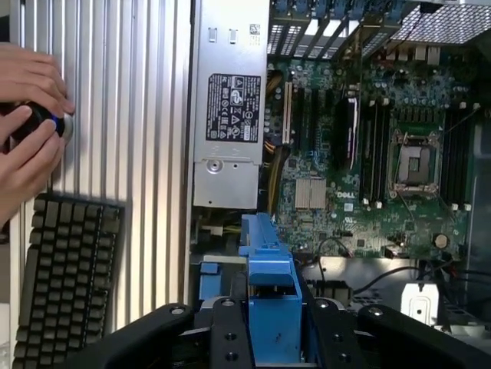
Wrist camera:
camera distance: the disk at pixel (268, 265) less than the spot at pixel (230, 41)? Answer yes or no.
yes
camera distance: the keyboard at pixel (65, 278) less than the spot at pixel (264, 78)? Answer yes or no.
no
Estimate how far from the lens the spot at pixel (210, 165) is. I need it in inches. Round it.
The spot at pixel (210, 165) has a depth from the camera of 12 in.
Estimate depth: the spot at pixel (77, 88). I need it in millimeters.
The estimated depth of the spot at pixel (77, 88) from the camera is 456 mm.
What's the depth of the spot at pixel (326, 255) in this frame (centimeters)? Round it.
From the viewpoint of this photo, the spot at pixel (326, 255) is 45 cm away.
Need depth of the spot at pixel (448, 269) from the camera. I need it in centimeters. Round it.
The camera sees the spot at pixel (448, 269) at a depth of 46 cm.
